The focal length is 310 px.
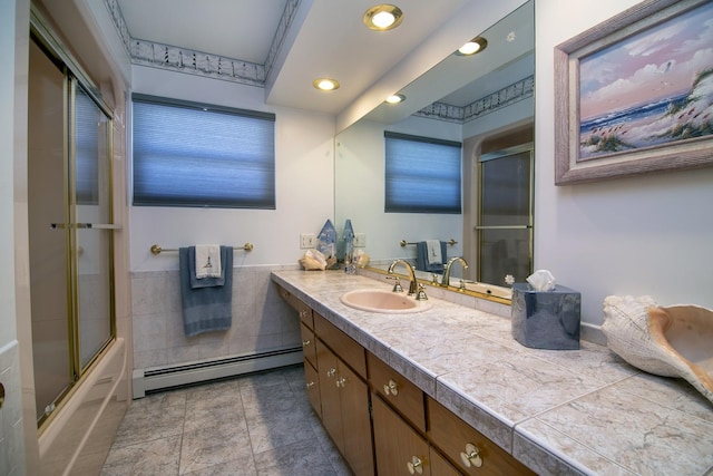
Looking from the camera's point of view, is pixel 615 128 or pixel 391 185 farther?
pixel 391 185

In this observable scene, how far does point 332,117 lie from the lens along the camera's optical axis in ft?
8.67

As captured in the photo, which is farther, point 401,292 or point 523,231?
point 401,292

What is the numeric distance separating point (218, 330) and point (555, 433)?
222cm

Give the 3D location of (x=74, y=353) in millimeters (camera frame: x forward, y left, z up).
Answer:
(1380, 1256, -515)

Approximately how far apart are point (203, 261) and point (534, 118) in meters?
2.05

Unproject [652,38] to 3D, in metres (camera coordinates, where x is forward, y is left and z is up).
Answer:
(0.77, -0.73, 0.49)

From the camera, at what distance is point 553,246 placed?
40.3 inches

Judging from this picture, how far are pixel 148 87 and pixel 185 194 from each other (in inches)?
29.1

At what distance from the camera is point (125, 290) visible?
198cm

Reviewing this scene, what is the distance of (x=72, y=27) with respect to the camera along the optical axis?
1.32 meters

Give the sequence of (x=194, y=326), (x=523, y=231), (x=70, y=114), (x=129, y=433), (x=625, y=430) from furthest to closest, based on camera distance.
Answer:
1. (x=194, y=326)
2. (x=129, y=433)
3. (x=70, y=114)
4. (x=523, y=231)
5. (x=625, y=430)

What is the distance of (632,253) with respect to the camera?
826 mm

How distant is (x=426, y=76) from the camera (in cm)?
159

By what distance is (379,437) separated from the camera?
1048 millimetres

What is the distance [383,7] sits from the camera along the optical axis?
1.36 m

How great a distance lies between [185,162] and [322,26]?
1.33m

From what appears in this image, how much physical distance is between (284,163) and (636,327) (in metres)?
2.27

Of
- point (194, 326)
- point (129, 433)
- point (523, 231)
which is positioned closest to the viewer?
point (523, 231)

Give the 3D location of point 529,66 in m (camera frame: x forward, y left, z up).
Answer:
(1.10, -0.61, 0.61)

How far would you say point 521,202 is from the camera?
3.79 feet

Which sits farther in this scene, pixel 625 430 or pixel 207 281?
pixel 207 281

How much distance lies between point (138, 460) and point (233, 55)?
2513 millimetres
